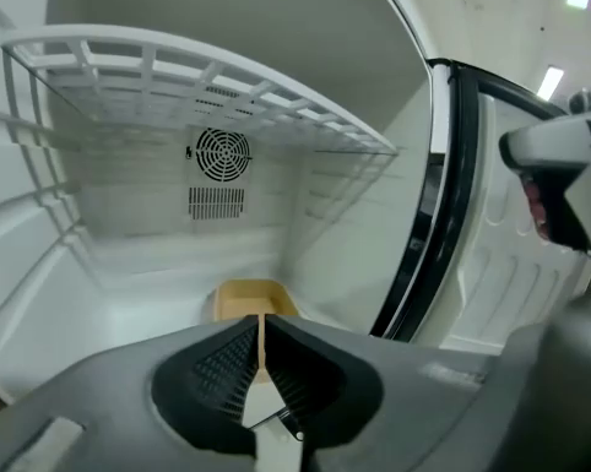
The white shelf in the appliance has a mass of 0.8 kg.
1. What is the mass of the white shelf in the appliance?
0.8 kg
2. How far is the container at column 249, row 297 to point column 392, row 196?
Close to 27.9 centimetres.
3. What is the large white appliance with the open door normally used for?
Keeping food and drinks cold
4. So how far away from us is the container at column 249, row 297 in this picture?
Looks like 31.1 centimetres.
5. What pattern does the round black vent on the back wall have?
It has a pattern of concentric rings crossed by spokes.
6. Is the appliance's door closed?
No, the door is standing open.
